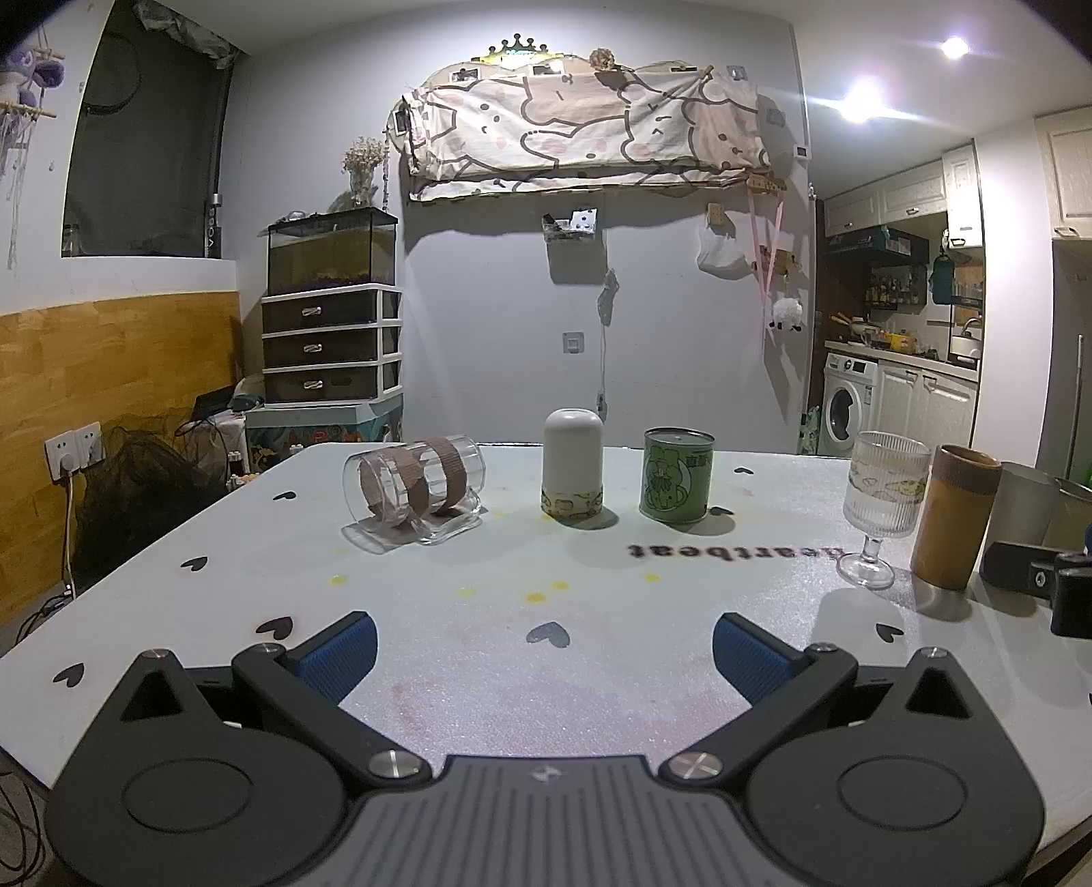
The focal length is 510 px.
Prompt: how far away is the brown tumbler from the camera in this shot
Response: It's about 336 mm away.

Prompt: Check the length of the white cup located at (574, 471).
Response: 110 mm.

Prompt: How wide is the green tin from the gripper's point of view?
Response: Around 69 mm across.

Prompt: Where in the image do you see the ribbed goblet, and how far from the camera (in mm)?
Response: (881, 505), 345 mm

